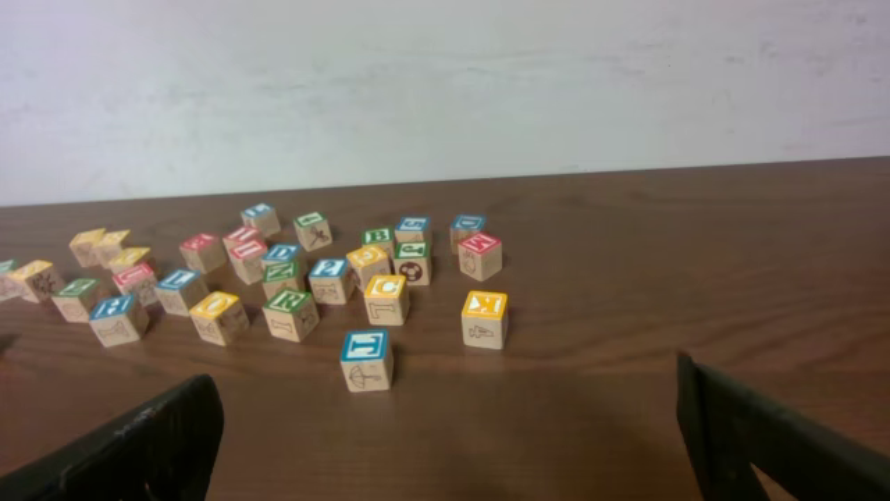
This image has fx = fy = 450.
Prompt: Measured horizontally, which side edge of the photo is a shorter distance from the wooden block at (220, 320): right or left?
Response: left

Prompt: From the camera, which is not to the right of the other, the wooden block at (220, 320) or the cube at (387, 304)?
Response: the wooden block

